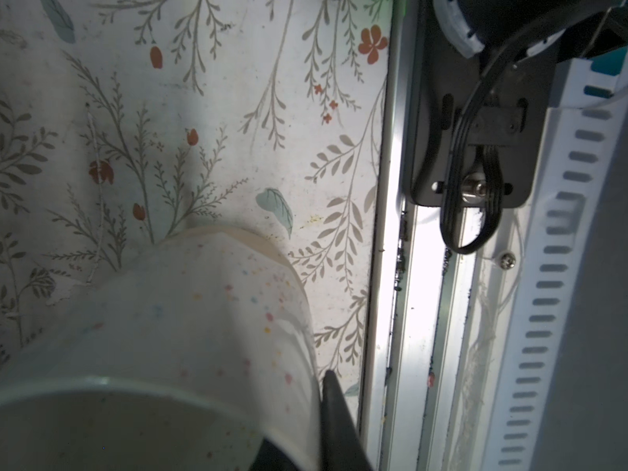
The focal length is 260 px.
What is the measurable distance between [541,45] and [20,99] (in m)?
0.25

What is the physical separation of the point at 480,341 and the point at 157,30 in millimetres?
246

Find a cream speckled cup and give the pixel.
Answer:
(177, 326)

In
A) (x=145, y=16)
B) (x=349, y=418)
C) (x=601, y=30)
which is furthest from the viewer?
(x=601, y=30)

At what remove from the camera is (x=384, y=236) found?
156 mm

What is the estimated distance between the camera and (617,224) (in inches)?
6.53

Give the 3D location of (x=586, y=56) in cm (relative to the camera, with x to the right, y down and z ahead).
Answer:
(15.0, -9.3, 14.8)

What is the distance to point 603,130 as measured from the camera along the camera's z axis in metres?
0.15

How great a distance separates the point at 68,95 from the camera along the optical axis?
0.13 meters

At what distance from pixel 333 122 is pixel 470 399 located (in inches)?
7.66

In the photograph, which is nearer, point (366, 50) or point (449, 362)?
point (366, 50)

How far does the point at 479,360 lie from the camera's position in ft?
0.58

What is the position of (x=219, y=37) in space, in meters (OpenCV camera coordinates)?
(-0.046, -0.089, 0.127)

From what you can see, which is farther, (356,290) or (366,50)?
(356,290)

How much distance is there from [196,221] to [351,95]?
104 mm

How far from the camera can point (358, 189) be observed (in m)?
0.15

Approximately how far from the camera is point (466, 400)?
7.26 inches

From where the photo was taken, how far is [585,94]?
14.9 centimetres
